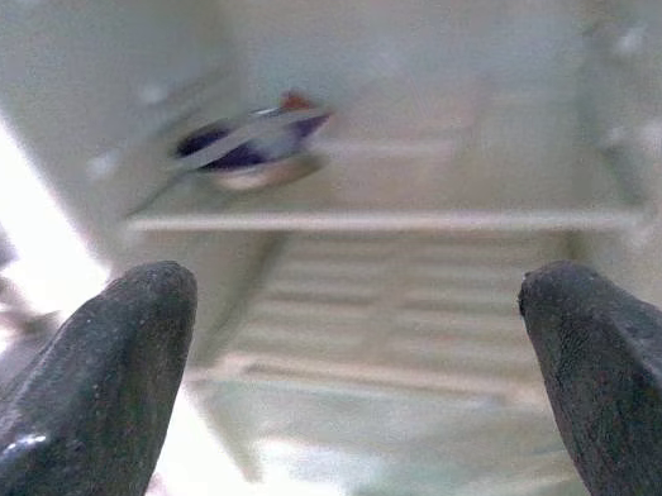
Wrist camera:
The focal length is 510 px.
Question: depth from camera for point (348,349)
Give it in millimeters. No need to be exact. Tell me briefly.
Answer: Roughly 466 mm.

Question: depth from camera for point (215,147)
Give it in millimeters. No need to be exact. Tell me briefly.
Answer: Roughly 441 mm.

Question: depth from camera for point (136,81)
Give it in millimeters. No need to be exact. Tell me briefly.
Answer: Roughly 425 mm.

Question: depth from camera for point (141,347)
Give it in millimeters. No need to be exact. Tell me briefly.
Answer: Roughly 73 mm.

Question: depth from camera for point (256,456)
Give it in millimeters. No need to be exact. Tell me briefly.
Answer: Roughly 584 mm.

